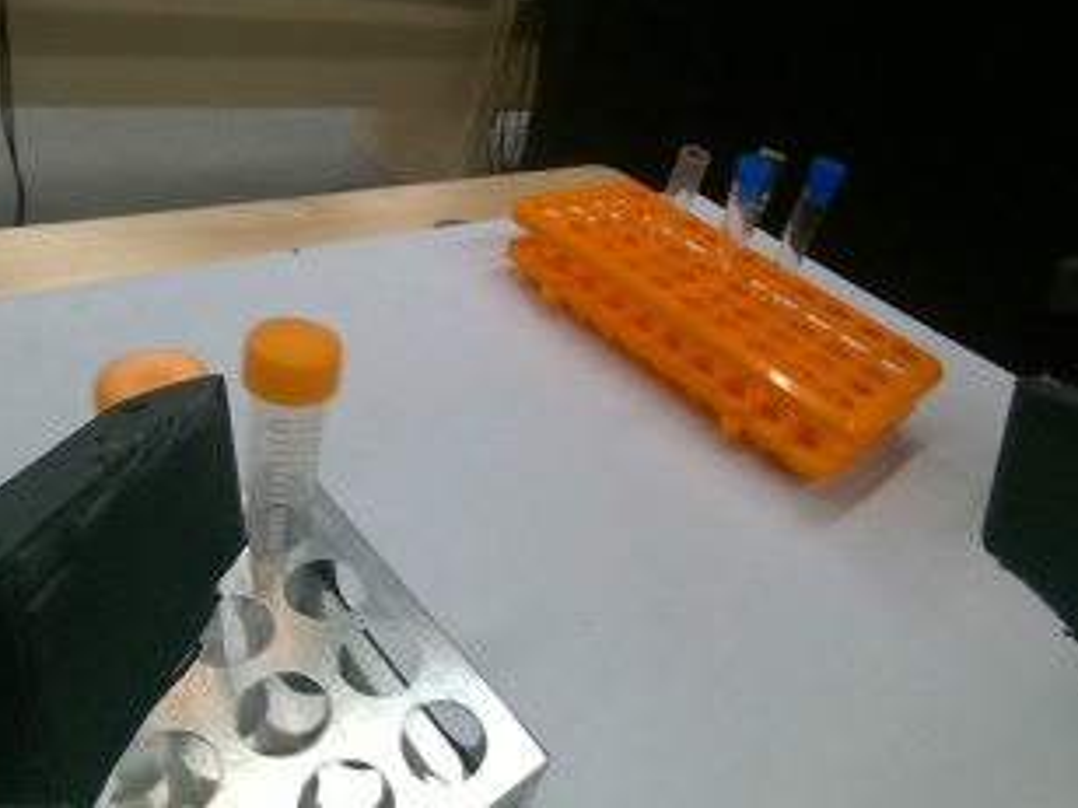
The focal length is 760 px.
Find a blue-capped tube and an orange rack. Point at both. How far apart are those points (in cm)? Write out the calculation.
Blue-capped tube: pixel (827, 169), depth: about 38.4 cm
Orange rack: pixel (806, 379), depth: about 37.8 cm
Difference across the image: about 10.8 cm
Depth difference = 38.4 - 37.8 = 0.6 cm
Straight-line distance = sqrt(difference across the image^2 + depth difference^2) = sqrt(10.8^2 + 0.6^2) = 10.8 cm
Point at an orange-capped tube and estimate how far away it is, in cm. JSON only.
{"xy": [292, 344], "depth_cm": 16.4}
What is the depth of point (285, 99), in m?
1.634
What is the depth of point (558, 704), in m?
0.255
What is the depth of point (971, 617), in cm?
33.7
